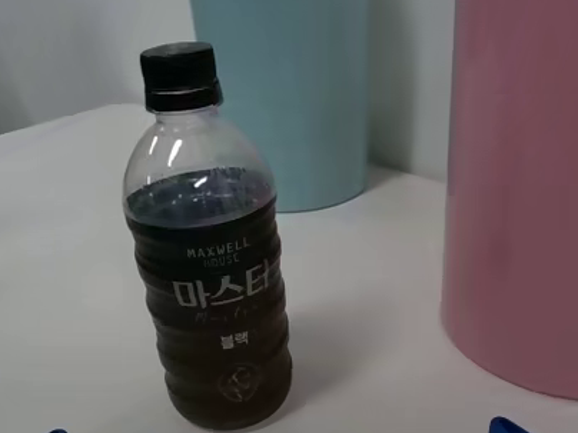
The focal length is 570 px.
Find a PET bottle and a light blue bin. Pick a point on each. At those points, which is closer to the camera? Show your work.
PET bottle: at (209, 277), depth ≈ 24.0 cm
Light blue bin: at (291, 55), depth ≈ 44.2 cm
Depths: 24.0 < 44.2
Answer: PET bottle
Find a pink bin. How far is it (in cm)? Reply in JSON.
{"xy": [540, 136], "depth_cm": 23.2}
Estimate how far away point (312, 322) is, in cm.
36.8
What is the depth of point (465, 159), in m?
0.277
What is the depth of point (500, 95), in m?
0.241
